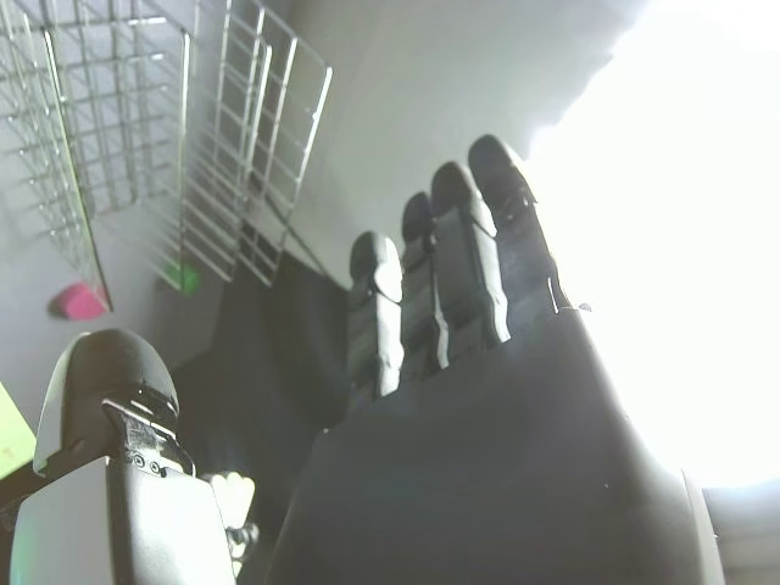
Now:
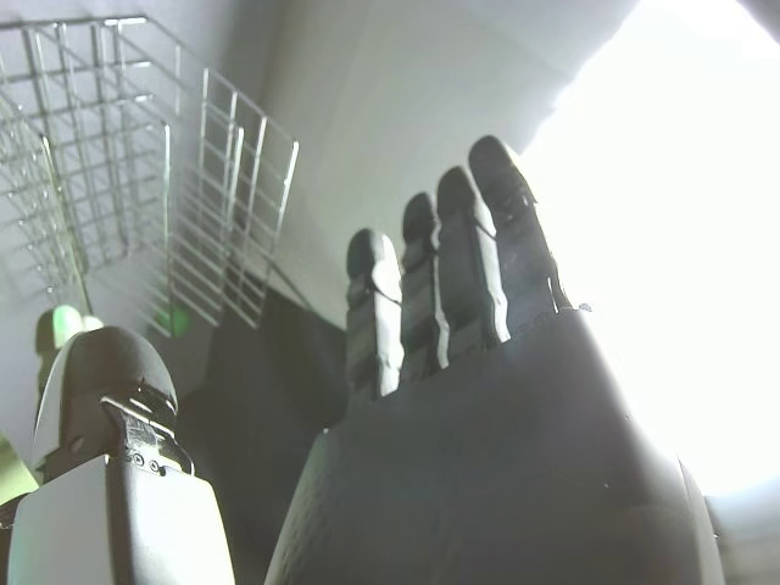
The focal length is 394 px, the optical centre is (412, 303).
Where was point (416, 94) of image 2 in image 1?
[456, 34]
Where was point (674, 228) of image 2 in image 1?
[733, 198]
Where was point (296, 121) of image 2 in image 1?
[321, 63]
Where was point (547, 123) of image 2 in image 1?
[603, 72]
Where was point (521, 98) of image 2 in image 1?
[575, 41]
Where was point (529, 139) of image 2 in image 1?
[581, 89]
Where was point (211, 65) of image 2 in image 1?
out of view
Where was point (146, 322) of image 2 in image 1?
[156, 274]
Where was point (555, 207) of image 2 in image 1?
[602, 169]
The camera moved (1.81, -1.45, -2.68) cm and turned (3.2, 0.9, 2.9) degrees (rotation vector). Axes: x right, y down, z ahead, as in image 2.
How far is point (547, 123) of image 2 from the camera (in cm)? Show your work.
Match in image 1: (603, 72)
Lens distortion: small
With the camera's turn undone = (603, 72) rotated by (-3.2, -0.9, -2.9) degrees = (579, 93)
Shift in x = 579 − 547 = 32 px
Pixels from centre = 579 − 412 = 167 px
Depth = (focal length × move right − pixels from centre × move ahead) / shift = (394 × 1.81 − 167 × (-2.68)) / 32 = (713.14 − (-447.56)) / 32 = 1160.7 / 32 = 36.3 cm
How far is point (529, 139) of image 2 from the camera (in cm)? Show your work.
Match in image 1: (581, 89)
Lens distortion: small
With the camera's turn undone = (581, 89) rotated by (-3.2, -0.9, -2.9) degrees = (559, 110)
Shift in x = 559 − 529 = 30 px
Pixels from centre = 559 − 412 = 147 px
Depth = (focal length × move right − pixels from centre × move ahead) / shift = (394 × 1.81 − 147 × (-2.68)) / 30 = (713.14 − (-393.96)) / 30 = 1107.1 / 30 = 36.9 cm
